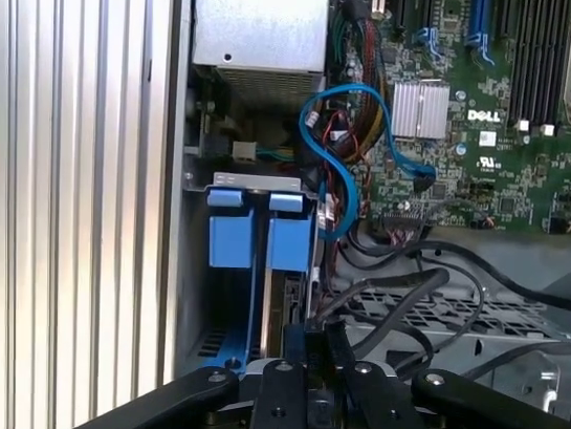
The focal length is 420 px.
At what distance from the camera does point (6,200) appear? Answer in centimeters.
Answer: approximately 36.1 cm
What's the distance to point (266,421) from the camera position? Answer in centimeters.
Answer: approximately 8.3 cm
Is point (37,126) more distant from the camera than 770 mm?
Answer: no
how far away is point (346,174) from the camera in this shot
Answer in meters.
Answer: approximately 0.240 m
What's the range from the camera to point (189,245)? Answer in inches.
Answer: approximately 8.9 in
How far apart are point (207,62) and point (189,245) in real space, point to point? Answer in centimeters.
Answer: approximately 9.5 cm
